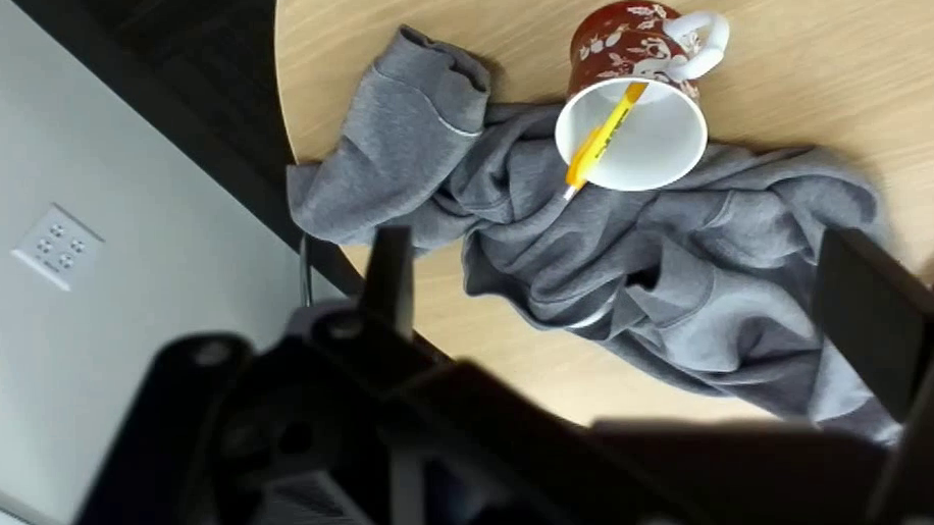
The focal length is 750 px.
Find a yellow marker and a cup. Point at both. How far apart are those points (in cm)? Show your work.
Yellow marker: at (593, 146), depth: about 47.7 cm
Cup: at (639, 44), depth: about 46.2 cm
Difference across the image: about 6.8 cm
Depth difference = 47.7 - 46.2 = 1.5 cm
Total distance = sqrt(difference across the image^2 + depth difference^2) = sqrt(6.8^2 + 1.5^2) = 7.0 cm
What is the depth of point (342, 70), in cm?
59.3
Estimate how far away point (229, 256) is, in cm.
170.1
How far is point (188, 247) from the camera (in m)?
1.613
